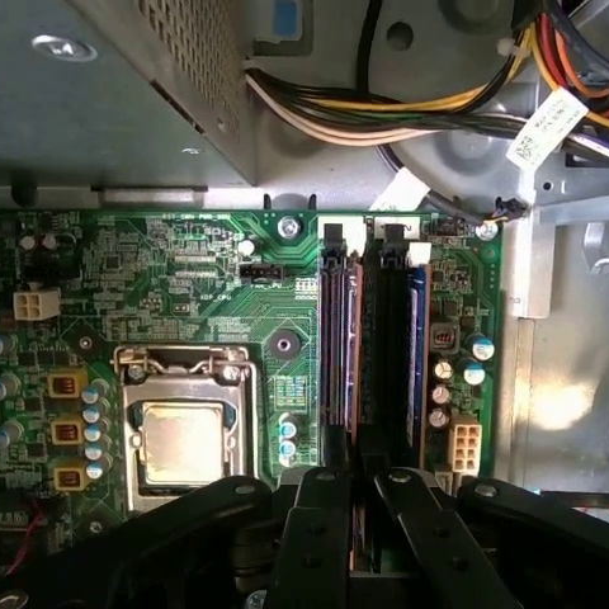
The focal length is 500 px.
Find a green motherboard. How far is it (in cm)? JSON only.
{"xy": [112, 360], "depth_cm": 18.9}
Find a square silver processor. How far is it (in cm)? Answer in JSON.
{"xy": [182, 432], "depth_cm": 18.8}
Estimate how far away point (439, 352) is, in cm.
18.1
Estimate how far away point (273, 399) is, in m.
0.19
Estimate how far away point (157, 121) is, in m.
0.09
